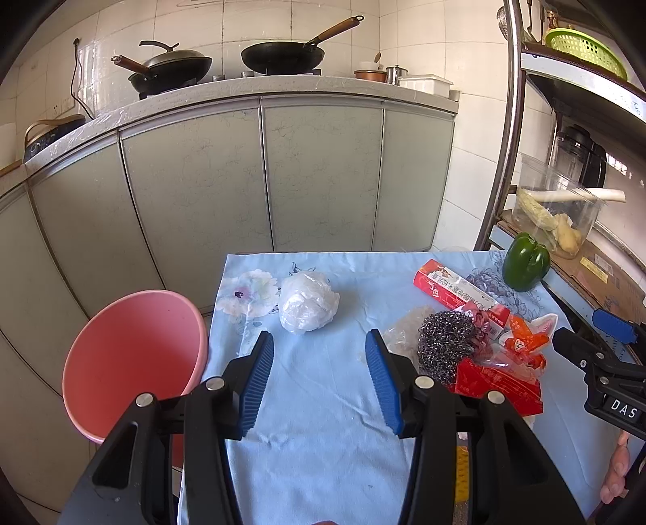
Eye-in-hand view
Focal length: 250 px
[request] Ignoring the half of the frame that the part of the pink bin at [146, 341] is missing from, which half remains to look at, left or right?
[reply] left
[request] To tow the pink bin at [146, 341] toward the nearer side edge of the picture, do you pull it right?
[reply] no
